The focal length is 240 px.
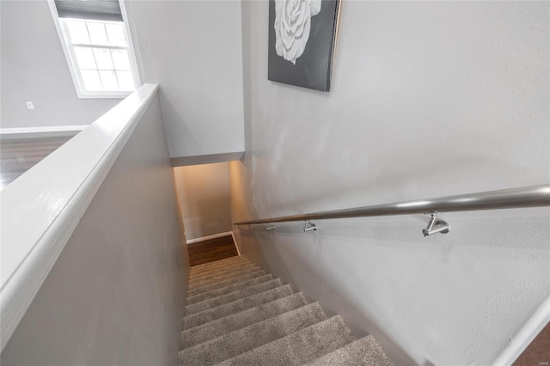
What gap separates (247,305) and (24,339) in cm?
178

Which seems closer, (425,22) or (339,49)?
(425,22)

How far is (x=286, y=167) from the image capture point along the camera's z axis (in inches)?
80.4

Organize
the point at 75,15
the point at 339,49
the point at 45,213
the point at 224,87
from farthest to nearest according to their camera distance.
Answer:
1. the point at 75,15
2. the point at 224,87
3. the point at 339,49
4. the point at 45,213

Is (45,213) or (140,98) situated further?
(140,98)

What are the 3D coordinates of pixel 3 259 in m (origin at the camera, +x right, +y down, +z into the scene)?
(-0.39, 0.11, 0.35)

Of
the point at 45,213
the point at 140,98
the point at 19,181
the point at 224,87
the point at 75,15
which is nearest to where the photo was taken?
the point at 45,213

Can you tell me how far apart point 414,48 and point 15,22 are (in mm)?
5429

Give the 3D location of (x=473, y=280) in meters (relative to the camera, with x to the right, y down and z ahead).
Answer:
(0.54, 0.27, 0.67)

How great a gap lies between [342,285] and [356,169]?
0.68 metres

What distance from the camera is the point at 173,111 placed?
2971mm

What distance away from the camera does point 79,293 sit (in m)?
0.53

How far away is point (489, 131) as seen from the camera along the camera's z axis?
60 cm

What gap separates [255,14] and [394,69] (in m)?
1.91

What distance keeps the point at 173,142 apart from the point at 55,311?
298cm

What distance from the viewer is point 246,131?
3357 mm

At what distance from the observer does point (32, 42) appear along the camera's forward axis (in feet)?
12.2

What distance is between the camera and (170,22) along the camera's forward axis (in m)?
2.59

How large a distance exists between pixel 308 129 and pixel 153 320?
1.31 metres

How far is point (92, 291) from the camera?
595 millimetres

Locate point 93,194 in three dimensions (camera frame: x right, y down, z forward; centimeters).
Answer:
(-47, 3, 63)

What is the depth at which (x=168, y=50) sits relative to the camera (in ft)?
8.79
